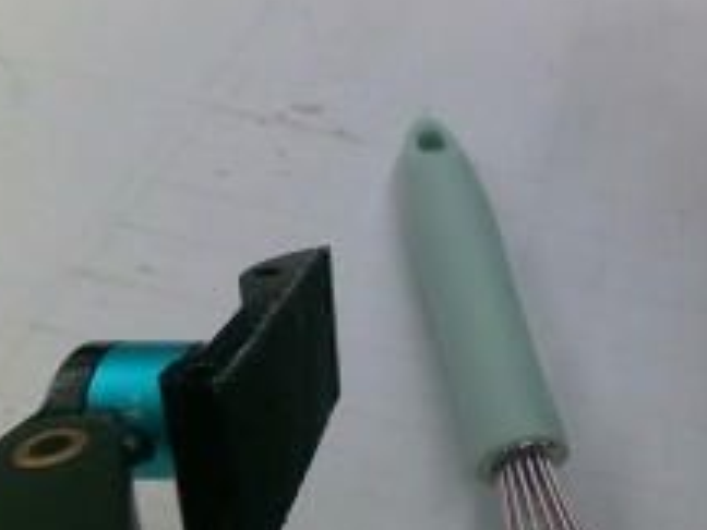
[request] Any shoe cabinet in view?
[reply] no
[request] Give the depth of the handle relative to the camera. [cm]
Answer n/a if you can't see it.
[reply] 17.0 centimetres or so.
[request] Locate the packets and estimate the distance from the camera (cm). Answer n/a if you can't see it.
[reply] n/a
